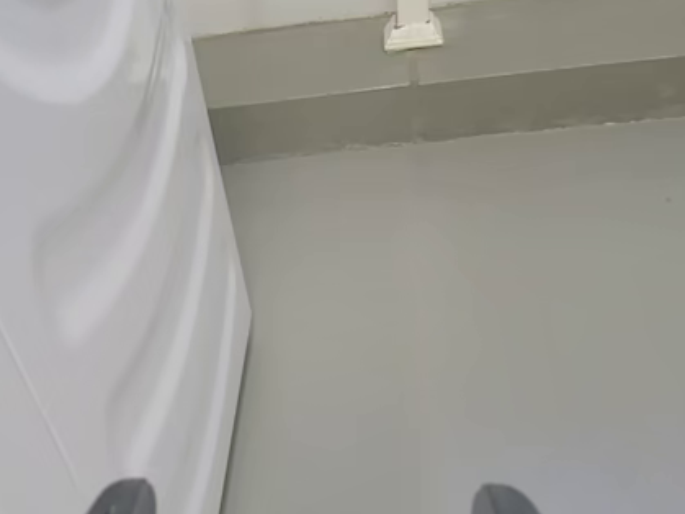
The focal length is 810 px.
<question>Is it pixel (532,338) or pixel (491,246) that's farther from the camera?</question>
<answer>pixel (491,246)</answer>
<question>Estimate the camera's range to pixel (301,112). Use mm.</question>
<answer>949</answer>
<question>Work out how far pixel (180,483) is from the camera's viewpoint. Use mm.</question>
<answer>452</answer>
<question>Is pixel (278,293) further away from the camera than pixel (501,182)? (Y/N)</question>
<answer>N</answer>
